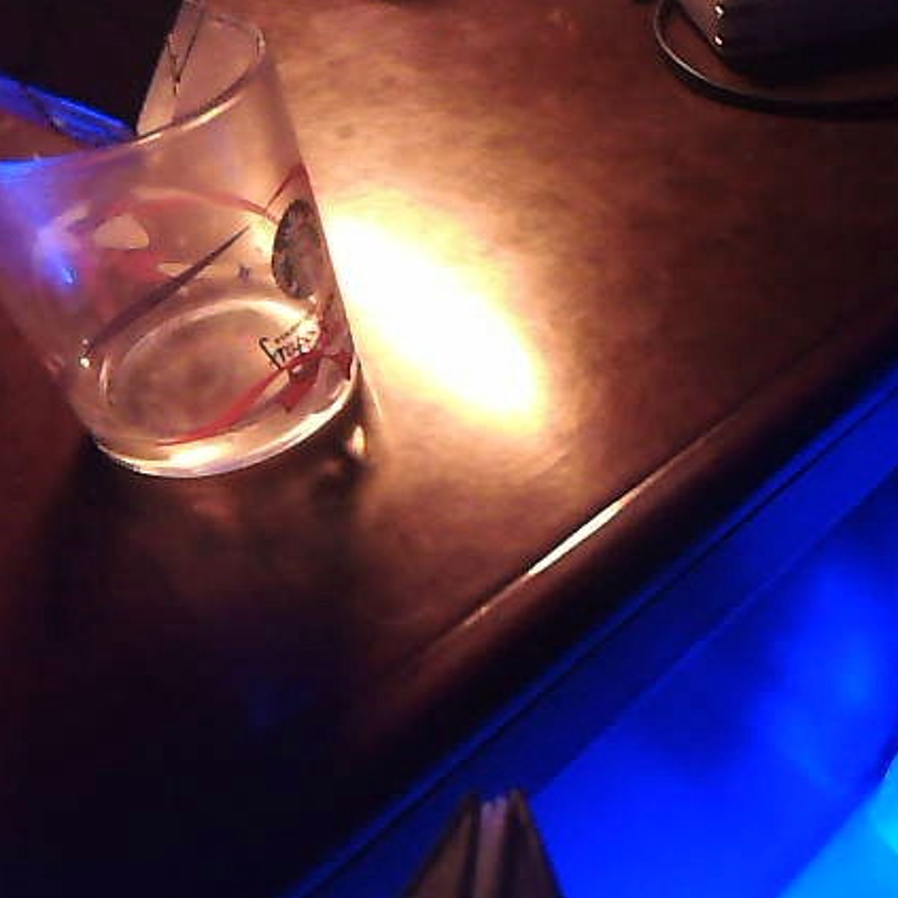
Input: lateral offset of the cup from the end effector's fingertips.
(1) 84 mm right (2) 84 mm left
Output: (2)
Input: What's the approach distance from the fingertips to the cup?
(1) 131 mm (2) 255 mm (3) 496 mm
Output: (1)
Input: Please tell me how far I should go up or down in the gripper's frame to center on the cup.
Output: 5 mm up
